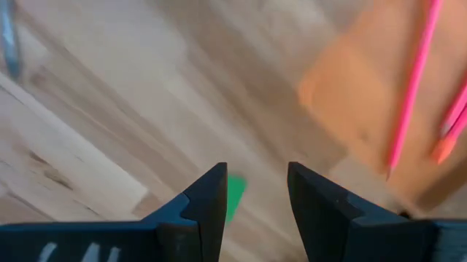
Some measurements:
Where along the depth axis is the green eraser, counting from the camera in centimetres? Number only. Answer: 22.6
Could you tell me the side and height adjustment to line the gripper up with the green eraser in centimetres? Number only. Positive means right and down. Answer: (-1.3, 6.9)
